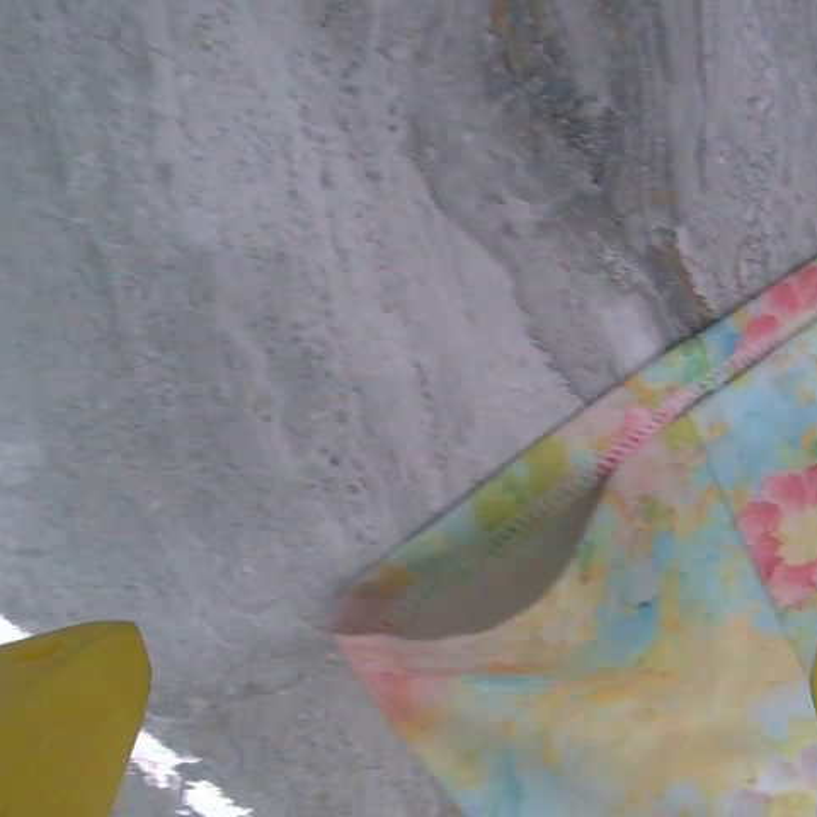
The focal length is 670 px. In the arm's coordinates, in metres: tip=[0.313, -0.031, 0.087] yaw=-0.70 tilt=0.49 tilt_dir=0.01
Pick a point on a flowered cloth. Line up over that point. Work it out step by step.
Flowered cloth: pixel (588, 645)
Where the gripper would land: (363, 519)
Gap right in the image ≈ 0.063 m
Gap up in the image ≈ -0.045 m
Image right, in the arm's axes = (cos(yaw), sin(yaw)) = (cos(-0.70), sin(-0.70)) = (0.765, -0.644)
Image up, in the arm's axes = (-sin(yaw), cos(yaw)) = (0.644, 0.765)
Move = gap right × image right + gap up × image up = 0.063 × (0.765, -0.644) + (-0.045) × (0.644, 0.765) = (0.019, -0.075) m
Target = tip + move = (0.313, -0.031) + (0.019, -0.075) = (0.332, -0.106) m
Length of the move = √(0.019² + (-0.075)²) = 0.077 m
Already lined up (within 0.02 m)? 0.077 ≥ 0.02, so no
